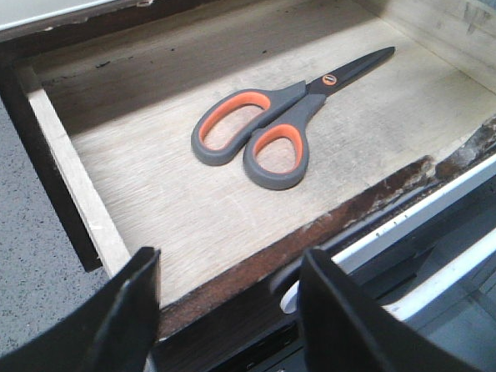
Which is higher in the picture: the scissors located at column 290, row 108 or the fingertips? the scissors located at column 290, row 108
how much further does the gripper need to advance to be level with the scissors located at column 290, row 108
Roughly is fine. 18 cm
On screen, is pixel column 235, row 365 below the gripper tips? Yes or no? yes
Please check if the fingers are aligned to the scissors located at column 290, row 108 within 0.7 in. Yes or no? no
